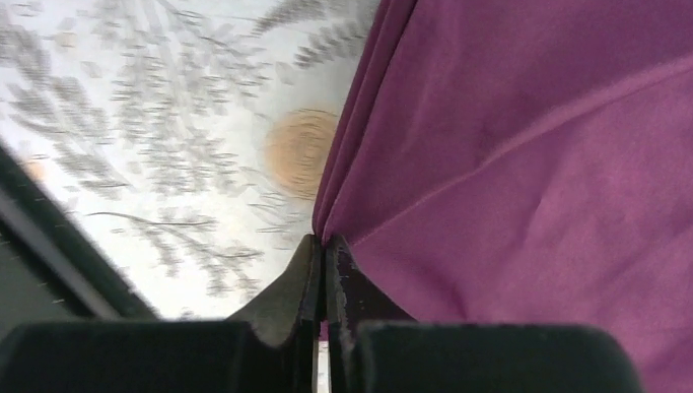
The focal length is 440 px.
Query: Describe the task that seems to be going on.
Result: The gripper seems to be grasping the edge of a cloth, perhaps to fold or move it.
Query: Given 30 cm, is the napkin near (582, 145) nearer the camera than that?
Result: Yep
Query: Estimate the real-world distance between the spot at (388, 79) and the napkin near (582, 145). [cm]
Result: Around 7.8 cm
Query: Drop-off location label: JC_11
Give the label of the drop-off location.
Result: JC_11
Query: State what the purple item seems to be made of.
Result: It seems to be made of soft woven fabric.
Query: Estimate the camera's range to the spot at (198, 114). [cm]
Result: Around 19.2 cm
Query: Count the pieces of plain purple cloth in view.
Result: There is one piece of plain purple cloth.
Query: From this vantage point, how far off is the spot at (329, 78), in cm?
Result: Around 18.2 cm
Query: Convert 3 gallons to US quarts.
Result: 3 gallons is 12 US quarts.
